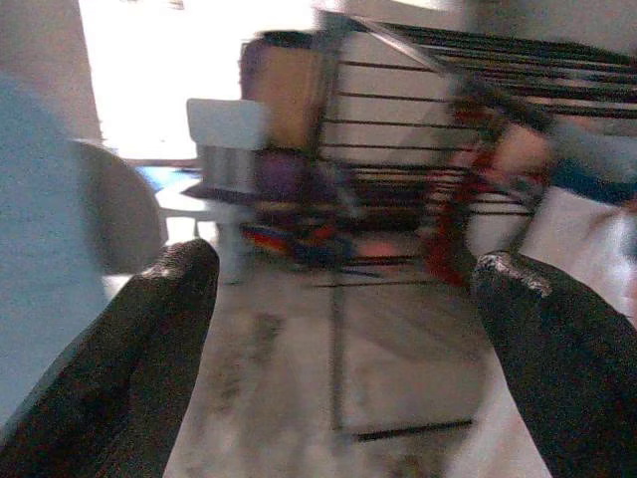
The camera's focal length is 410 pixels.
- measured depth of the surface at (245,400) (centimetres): 102.4
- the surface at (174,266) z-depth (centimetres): 8.1
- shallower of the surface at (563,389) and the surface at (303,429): surface at (563,389)
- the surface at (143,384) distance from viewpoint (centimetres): 6.3
